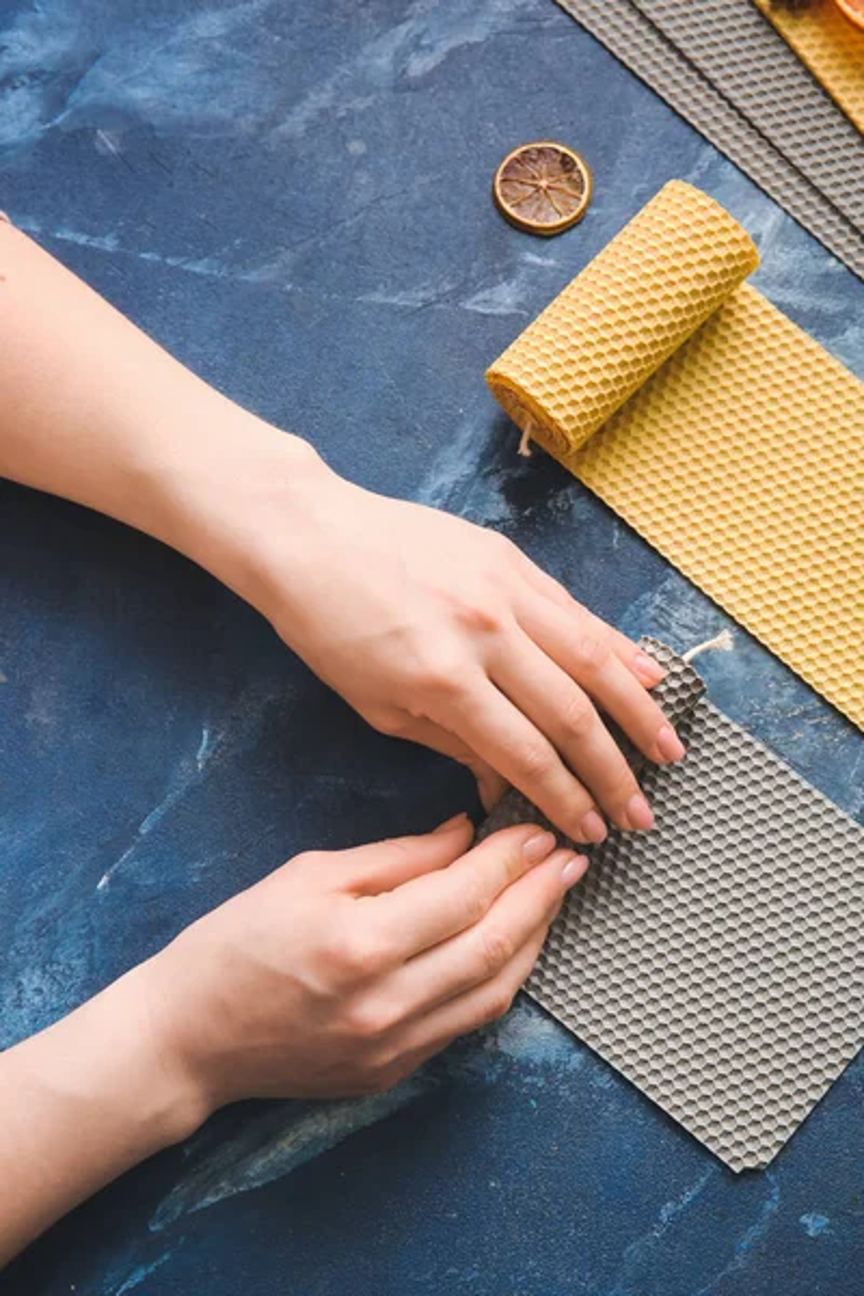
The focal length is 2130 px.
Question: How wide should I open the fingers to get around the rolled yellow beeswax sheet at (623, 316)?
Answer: 4.1 centimeters

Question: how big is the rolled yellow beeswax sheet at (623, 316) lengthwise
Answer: 9.9 centimeters

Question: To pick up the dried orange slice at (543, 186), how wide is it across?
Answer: 3.5 centimeters

